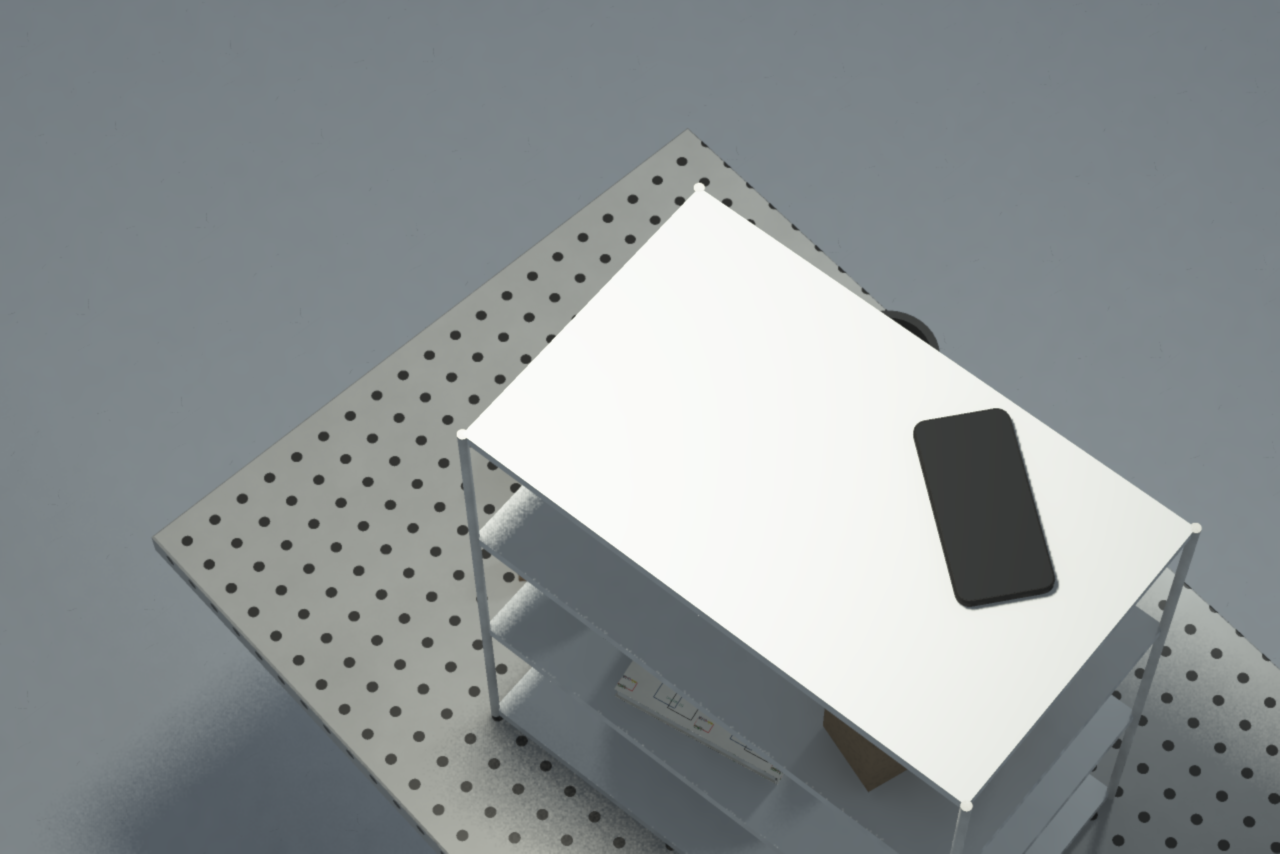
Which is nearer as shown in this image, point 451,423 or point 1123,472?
point 451,423

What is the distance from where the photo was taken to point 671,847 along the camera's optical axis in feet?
8.977

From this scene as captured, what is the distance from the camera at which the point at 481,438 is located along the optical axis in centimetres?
234.6

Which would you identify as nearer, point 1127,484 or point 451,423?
point 1127,484

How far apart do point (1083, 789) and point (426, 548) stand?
0.618 m

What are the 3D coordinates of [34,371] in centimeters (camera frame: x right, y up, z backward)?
(-75.1, 6.9, -398.4)

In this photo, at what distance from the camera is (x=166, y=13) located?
166.95 inches

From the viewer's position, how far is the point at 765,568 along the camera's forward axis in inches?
90.30

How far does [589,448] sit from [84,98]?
2009 mm

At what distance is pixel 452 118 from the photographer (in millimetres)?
4158

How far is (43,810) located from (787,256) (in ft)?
5.317

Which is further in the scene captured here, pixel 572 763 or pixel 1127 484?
pixel 572 763

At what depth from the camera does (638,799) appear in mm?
2746

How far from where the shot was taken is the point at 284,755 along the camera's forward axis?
12.260 feet

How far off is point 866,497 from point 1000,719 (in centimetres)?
19.5

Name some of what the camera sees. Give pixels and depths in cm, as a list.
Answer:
- phone (983, 507): 230.6 cm

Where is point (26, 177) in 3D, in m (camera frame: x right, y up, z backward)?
(-0.787, 0.320, -4.120)

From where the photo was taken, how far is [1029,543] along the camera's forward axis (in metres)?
2.292
